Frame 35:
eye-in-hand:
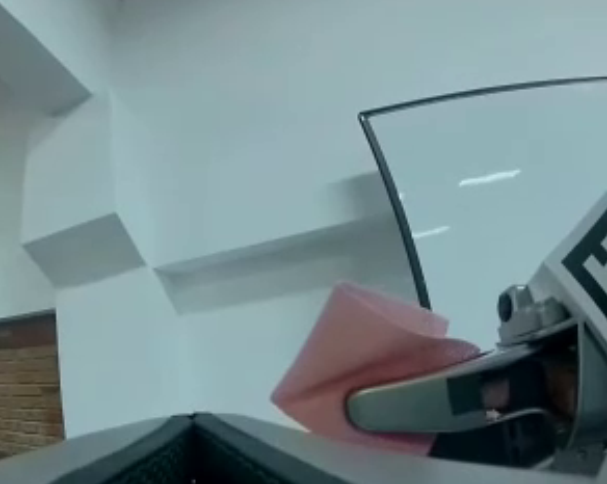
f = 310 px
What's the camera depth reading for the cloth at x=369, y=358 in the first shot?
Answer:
Around 18.3 centimeters.
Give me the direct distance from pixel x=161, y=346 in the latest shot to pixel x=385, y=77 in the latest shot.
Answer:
Around 117.7 centimeters.
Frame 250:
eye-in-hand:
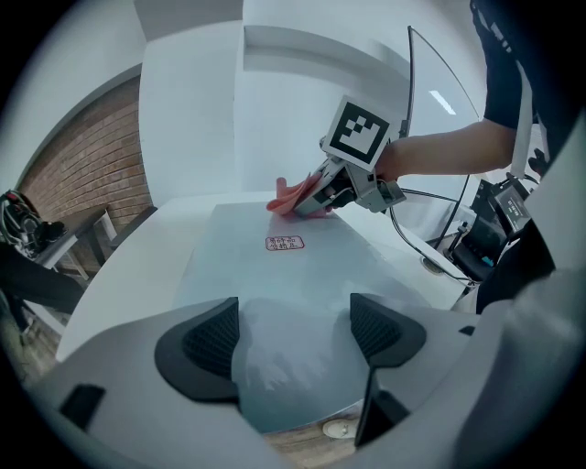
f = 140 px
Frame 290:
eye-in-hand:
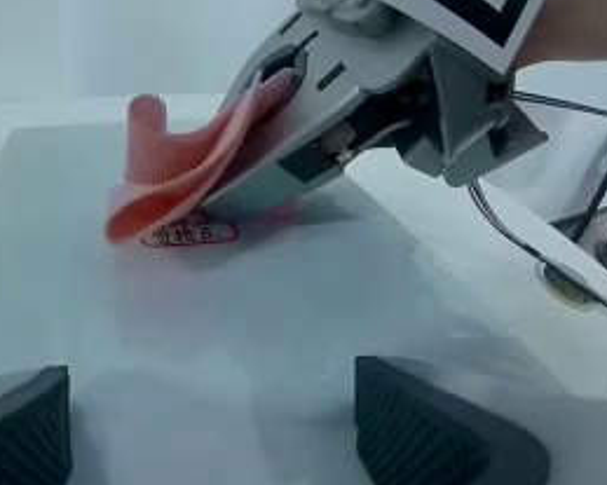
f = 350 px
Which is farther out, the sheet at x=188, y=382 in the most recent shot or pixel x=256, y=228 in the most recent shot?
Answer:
Pixel x=256, y=228 in the most recent shot.
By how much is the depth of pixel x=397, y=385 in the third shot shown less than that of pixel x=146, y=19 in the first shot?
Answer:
116.8 centimeters.
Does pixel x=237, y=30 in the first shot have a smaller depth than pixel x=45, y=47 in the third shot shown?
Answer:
No.
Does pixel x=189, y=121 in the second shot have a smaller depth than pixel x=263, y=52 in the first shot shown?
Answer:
Yes.
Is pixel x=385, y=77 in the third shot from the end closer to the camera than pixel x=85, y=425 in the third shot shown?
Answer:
No.
